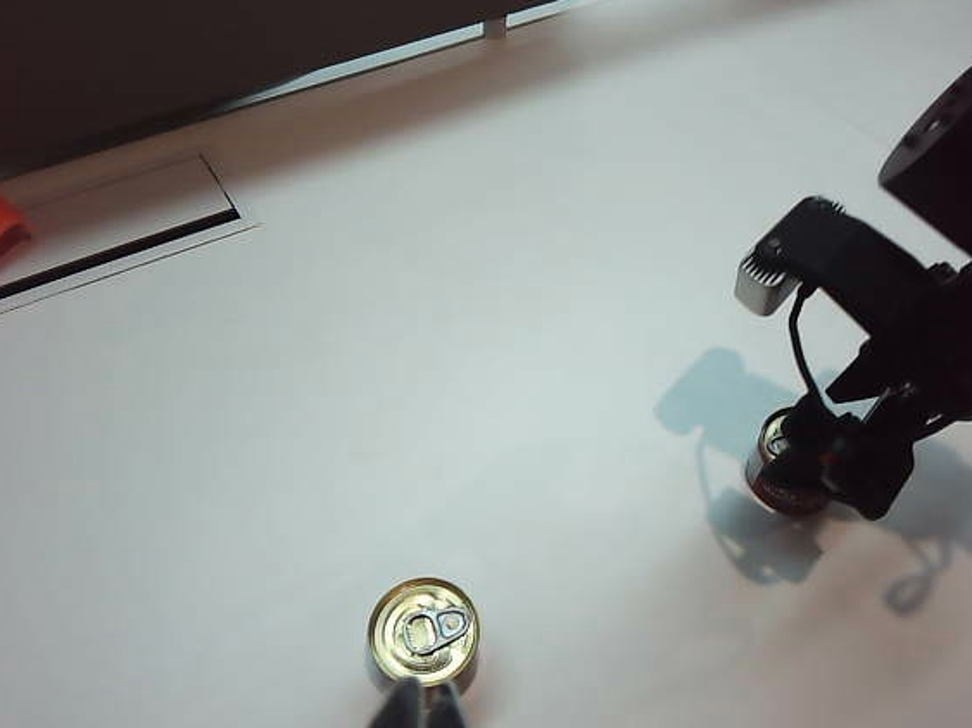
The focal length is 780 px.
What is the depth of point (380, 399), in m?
0.516
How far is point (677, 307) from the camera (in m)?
0.572
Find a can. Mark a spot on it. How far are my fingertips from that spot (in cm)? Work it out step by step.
Where the fingertips would meet: pixel (424, 712), depth ≈ 9.5 cm
Can: pixel (423, 625), depth ≈ 34.9 cm
Ahead = object depth − fingertip depth = 34.9 − 9.5 = 25.4 cm
Right of the fingertips ≈ -2.5 cm
Down from the fingertips ≈ 6.3 cm
Total distance = √(ahead² + right² + down²) = √(25.4² + (-2.5)² + 6.3²) = 26.3 cm
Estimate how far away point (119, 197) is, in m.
0.635
